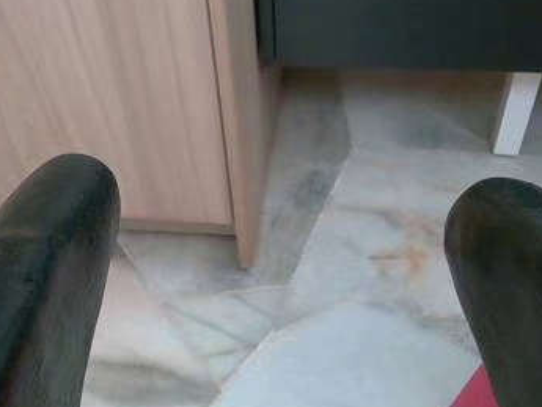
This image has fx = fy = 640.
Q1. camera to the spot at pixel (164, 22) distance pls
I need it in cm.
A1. Somewhere near 60.1 centimetres.

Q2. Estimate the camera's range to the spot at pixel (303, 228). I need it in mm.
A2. The spot at pixel (303, 228) sits about 932 millimetres away.

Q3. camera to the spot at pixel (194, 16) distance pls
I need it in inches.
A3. It's about 23.4 inches away.

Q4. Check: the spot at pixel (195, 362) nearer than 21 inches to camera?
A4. no

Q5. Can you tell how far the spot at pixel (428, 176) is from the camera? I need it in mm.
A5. Around 1004 millimetres.

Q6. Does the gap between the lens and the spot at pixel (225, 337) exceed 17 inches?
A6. yes

